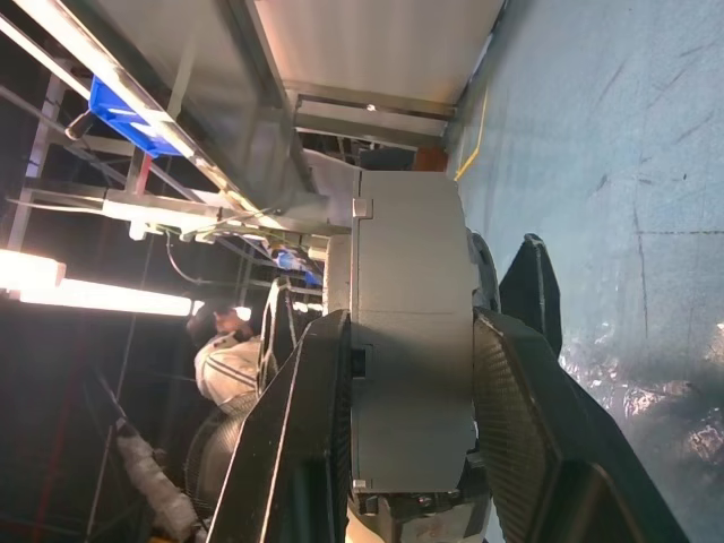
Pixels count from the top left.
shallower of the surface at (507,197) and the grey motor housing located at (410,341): the grey motor housing located at (410,341)
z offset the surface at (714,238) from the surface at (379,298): 71 mm
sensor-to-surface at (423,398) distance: 91 mm
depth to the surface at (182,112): 591 mm
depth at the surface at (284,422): 66 mm
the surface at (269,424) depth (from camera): 67 mm
